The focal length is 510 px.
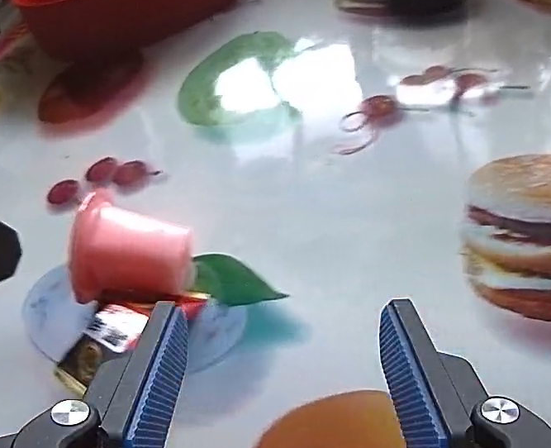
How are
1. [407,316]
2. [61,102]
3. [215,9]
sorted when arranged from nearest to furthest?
1. [407,316]
2. [61,102]
3. [215,9]

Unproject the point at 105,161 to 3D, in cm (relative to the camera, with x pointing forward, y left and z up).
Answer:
(26.9, 9.4, 3.3)

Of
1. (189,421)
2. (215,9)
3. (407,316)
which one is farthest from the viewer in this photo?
(215,9)

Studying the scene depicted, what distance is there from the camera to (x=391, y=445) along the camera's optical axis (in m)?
0.148

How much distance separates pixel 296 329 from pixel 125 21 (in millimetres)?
254

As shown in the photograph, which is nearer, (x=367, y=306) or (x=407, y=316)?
(x=407, y=316)

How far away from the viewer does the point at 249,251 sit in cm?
20.9

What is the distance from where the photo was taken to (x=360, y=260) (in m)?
0.193

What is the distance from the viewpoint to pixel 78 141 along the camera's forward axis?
0.943 ft

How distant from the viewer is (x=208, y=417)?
16.8 cm

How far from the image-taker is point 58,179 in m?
0.269

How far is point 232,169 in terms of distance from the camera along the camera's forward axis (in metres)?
0.241

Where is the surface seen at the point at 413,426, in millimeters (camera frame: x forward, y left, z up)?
(90, -26, -39)

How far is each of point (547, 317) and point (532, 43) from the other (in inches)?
6.74

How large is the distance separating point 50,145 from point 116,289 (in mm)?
149

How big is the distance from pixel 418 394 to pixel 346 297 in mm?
98

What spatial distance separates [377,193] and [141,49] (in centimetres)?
22.2

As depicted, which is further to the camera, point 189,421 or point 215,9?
point 215,9

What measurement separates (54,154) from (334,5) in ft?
0.677

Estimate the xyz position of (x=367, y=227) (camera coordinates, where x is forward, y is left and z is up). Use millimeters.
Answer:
(202, -37, -2)

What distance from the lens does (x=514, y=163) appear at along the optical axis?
0.667ft

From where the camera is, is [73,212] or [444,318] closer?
[444,318]

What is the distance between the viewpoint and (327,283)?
191 mm
